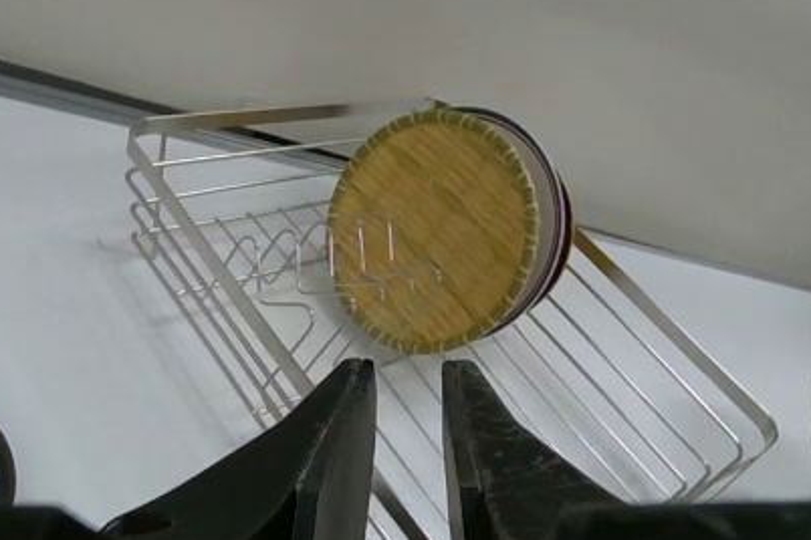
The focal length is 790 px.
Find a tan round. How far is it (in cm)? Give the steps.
Position in the image: (436, 186)
Edges: (433, 109), (433, 351)
Size in the image = 351 - 109 = 242 px
Real size: about 17.5 cm
Distance from the camera = focal length * real size / size in the image = 790 * 17.5 / 242 = 57.1 cm
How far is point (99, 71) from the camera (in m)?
0.69
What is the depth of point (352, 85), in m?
0.74
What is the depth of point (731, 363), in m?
0.80
